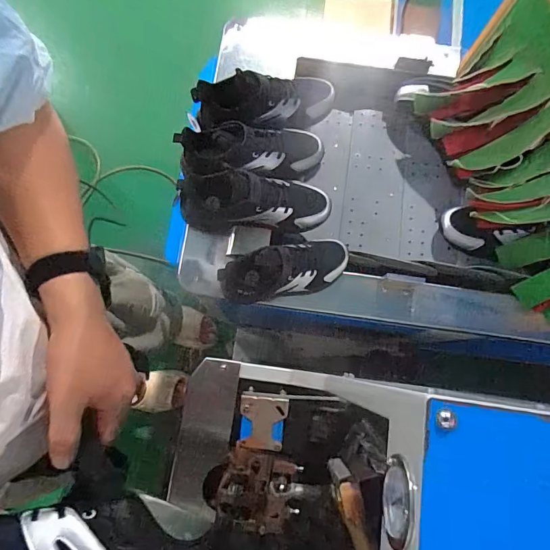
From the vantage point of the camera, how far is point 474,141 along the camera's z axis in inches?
31.38

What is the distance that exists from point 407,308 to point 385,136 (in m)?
0.40

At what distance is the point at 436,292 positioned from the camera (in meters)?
0.78

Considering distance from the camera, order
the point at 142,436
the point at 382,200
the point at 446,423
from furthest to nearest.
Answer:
1. the point at 142,436
2. the point at 382,200
3. the point at 446,423

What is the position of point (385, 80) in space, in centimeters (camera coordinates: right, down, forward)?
(24.4, -43.0, 90.4)

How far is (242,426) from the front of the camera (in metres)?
0.50

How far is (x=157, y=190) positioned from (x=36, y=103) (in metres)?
1.24

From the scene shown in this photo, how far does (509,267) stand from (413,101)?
1.268 feet

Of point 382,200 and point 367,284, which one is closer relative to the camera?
point 367,284

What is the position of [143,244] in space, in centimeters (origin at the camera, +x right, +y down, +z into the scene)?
(-51.1, -12.0, 159.3)

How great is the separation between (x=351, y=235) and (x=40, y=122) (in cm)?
60.4

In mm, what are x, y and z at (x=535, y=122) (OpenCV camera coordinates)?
(452, -265, 711)

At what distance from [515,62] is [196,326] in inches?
42.82

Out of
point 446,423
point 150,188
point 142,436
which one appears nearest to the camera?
point 446,423

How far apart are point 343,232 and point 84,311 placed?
0.59 m

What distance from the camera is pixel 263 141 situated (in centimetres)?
74.8

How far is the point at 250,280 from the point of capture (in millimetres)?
683

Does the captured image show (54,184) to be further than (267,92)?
No

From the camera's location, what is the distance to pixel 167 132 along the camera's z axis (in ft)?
6.98

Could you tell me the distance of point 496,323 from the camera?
776mm

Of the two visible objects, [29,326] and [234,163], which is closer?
[29,326]

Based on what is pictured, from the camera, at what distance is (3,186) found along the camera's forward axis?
0.37 metres

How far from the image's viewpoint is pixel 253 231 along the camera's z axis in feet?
2.54
